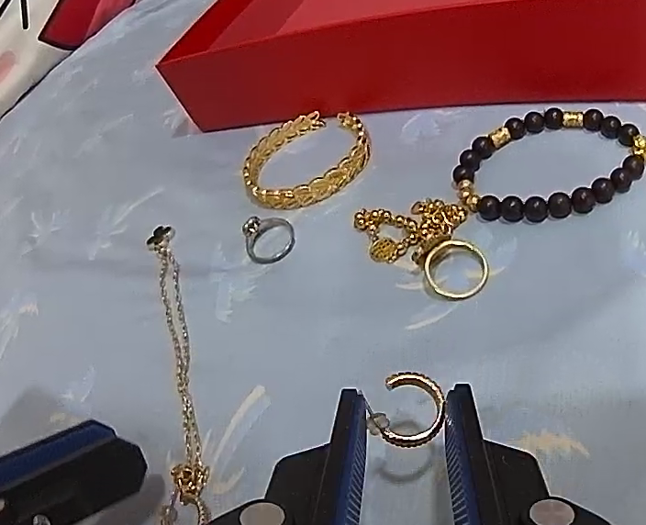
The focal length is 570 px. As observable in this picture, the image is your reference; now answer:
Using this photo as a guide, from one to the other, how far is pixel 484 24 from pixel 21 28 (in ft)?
1.91

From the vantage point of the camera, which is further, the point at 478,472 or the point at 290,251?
the point at 290,251

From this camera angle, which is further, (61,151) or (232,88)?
(61,151)

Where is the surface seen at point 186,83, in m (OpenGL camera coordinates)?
(-0.074, 0.093, -0.283)

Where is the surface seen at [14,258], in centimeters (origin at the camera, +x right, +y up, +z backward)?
(-20.0, 0.3, -32.8)

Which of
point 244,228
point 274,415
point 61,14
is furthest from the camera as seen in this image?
point 61,14

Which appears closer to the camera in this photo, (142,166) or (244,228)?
(244,228)

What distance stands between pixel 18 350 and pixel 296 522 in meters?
0.24

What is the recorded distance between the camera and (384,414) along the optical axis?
158mm

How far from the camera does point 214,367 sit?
19.8 centimetres

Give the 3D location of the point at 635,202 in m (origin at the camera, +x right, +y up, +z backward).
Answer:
(0.102, 0.020, -0.166)

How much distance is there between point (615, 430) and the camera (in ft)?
0.41

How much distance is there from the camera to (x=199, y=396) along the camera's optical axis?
0.632 feet

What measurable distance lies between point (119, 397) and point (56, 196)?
7.84 inches

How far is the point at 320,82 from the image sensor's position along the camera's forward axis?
0.823 ft

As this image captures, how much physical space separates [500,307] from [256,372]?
0.08 meters

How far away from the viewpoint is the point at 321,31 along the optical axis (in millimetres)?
226

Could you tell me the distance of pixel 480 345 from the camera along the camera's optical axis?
159 mm

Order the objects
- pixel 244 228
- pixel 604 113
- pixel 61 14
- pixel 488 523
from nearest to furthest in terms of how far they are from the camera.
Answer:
pixel 488 523, pixel 604 113, pixel 244 228, pixel 61 14

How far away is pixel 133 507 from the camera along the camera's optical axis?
0.17m

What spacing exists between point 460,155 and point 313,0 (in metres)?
0.23

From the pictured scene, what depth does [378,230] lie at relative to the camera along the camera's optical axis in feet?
0.68

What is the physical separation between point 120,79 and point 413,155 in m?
0.33
